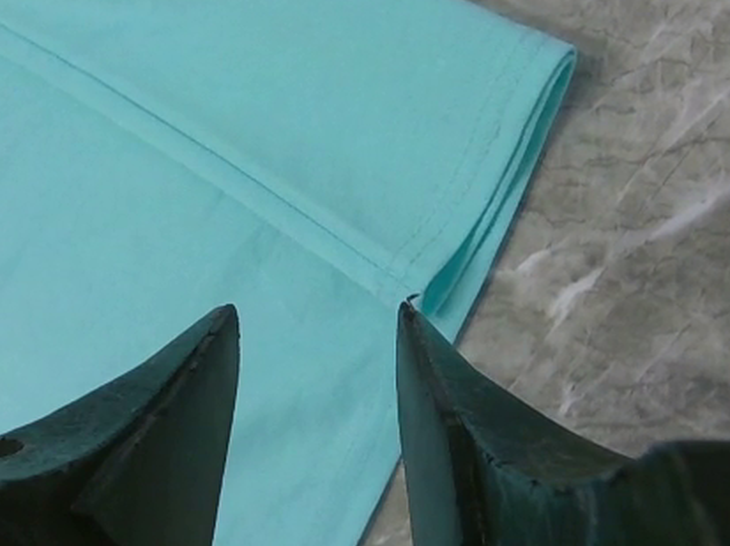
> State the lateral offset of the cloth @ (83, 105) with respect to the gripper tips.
Left 10.2 cm
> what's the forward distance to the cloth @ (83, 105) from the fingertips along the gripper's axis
14.4 cm
